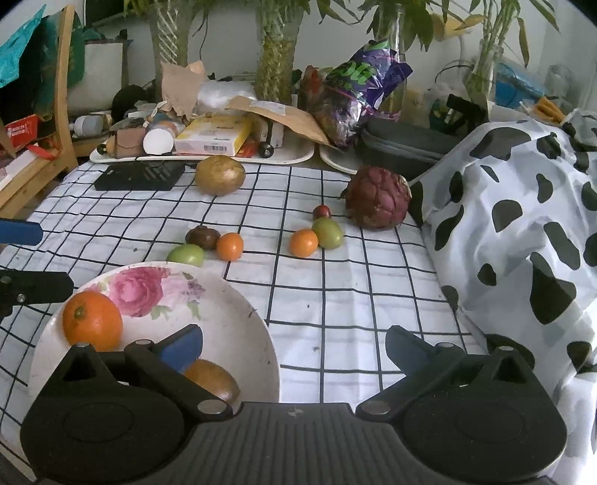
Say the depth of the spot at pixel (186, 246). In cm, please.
about 25.4 cm

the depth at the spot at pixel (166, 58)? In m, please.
about 0.420 m

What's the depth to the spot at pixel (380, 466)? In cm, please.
about 3.7 cm

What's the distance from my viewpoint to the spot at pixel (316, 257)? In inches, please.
about 11.3 in

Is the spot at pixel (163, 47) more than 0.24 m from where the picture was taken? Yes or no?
yes

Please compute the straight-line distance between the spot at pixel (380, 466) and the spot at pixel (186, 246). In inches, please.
about 9.9 in

